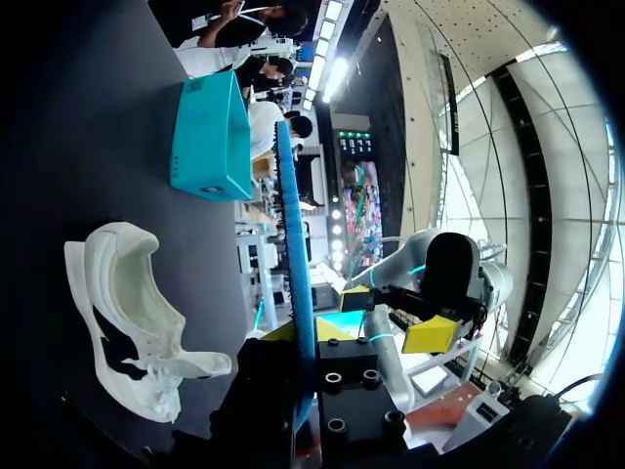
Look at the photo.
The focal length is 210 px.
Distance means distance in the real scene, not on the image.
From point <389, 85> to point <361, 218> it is 468 centimeters.
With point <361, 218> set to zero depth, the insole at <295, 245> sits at -648 centimeters.
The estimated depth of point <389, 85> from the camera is 499 centimeters.
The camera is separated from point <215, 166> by 38 centimeters.
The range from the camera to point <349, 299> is 20 centimeters.
